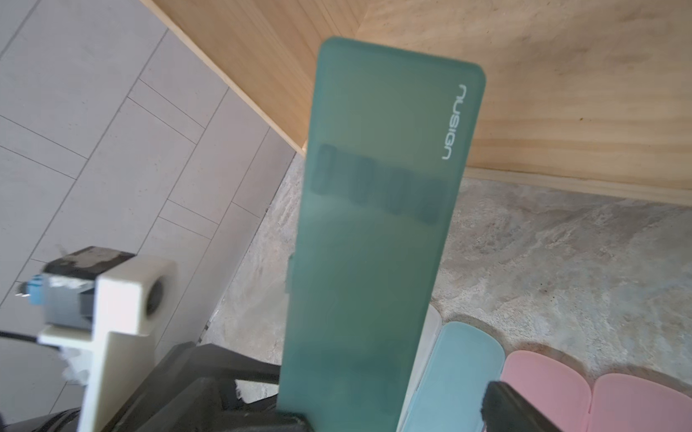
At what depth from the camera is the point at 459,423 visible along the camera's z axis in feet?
1.03

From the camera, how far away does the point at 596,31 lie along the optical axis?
7.42 inches

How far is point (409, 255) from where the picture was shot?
5.32 inches

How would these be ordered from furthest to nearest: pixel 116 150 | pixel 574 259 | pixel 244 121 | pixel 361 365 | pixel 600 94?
pixel 244 121
pixel 116 150
pixel 574 259
pixel 600 94
pixel 361 365

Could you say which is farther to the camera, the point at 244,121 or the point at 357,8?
the point at 244,121

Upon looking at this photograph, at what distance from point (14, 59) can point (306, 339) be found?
0.59 meters

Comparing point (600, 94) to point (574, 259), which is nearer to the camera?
point (600, 94)

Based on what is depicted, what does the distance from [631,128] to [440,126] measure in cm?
12.3

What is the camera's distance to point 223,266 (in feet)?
2.34

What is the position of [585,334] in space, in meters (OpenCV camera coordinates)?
(0.253, 0.118, 0.288)

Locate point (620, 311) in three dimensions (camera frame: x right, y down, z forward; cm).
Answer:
(28.2, 9.2, 28.1)

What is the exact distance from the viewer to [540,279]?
328mm

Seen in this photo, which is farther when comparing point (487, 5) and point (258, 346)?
point (258, 346)

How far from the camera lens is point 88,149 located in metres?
0.49

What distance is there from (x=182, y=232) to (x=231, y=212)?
119 mm

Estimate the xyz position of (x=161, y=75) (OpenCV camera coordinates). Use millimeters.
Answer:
(-353, -249, 553)

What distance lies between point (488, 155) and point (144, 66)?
613mm

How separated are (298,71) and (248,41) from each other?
0.05m

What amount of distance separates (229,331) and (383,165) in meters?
0.59

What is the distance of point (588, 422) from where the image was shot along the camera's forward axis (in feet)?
0.84

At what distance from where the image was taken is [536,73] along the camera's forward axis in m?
0.20

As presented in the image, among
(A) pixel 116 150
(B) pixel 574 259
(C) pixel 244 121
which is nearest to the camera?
(B) pixel 574 259

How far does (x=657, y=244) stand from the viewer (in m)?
0.29
